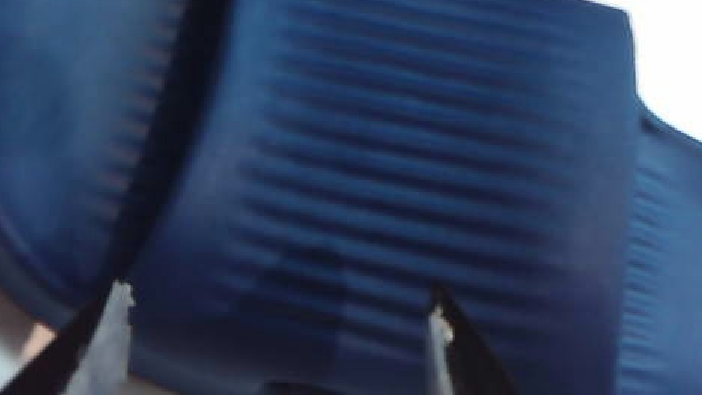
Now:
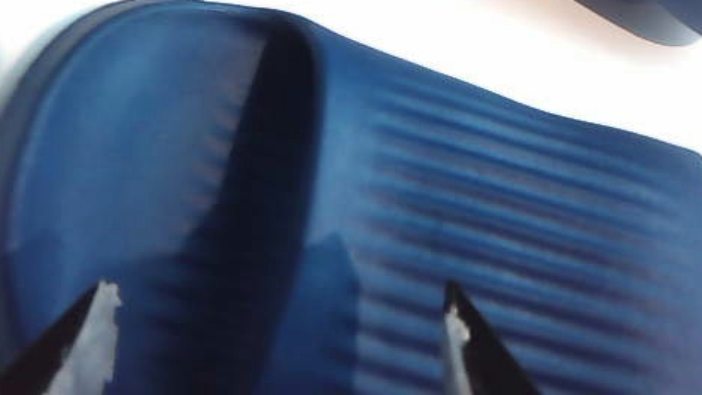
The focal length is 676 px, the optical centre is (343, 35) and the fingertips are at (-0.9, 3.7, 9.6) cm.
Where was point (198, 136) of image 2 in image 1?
[144, 22]
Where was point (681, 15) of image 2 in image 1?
out of view
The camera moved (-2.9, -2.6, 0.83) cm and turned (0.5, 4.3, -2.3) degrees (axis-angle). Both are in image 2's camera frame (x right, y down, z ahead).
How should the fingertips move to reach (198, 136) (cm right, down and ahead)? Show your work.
Match in image 1: (144, 22)
Lens distortion: small
With the camera's turn undone = (144, 22) rotated by (-0.5, -4.3, 2.3) degrees = (88, 18)
Disparity in y = 18 - 136 = -118 px
Pixels from centre = 18 - 35 = -17 px
Depth = (focal length · move down - pixels from centre · move ahead) / disparity = (676 · (-2.6) - (-17) · 0.83) / (-118) = (-1757.6 - (-14.11)) / (-118) = -1743.49 / (-118) = 14.8 cm
Right of the camera = (x - centre x) · depth / focal length = (198 - 343) · 14.8 / 676 = -3.2 cm
Down from the camera = (y - centre y) · depth / focal length = (136 - 35) · 14.8 / 676 = 2.2 cm
Offset = (right, down, depth) - fingertips = (-3.2, 2.2, 14.8) - (-0.9, 3.7, 9.6) = (-2.3, -1.5, 5.2) cm
Would closing now pinch that exact spot? no
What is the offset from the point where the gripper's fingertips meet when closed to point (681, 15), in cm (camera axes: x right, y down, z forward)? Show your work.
Match in image 1: out of view, so can't triangulate
Depth by eye ≈ 22.9 cm
Right of the camera = (x - centre x) · depth / focal length = (681 - 343) · 22.9 / 676 = 11.4 cm
Down from the camera = (y - centre y) · depth / focal length = (15 - 35) · 22.9 / 676 = -0.7 cm
Offset = (right, down, depth) - fingertips = (11.4, -0.7, 22.9) - (-0.9, 3.7, 9.6) = (12.3, -4.4, 13.3) cm
Would closing now pinch that exact spot? no
